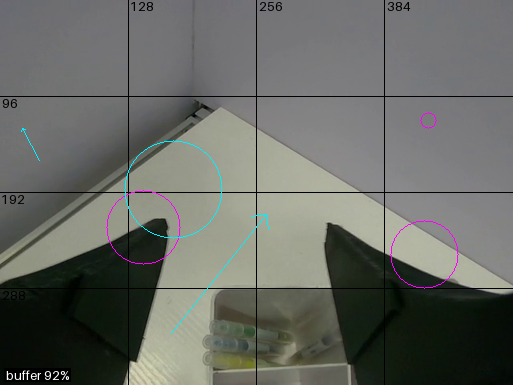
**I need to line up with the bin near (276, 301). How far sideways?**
Right 0.8 inches.

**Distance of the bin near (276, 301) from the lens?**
8.9 inches.

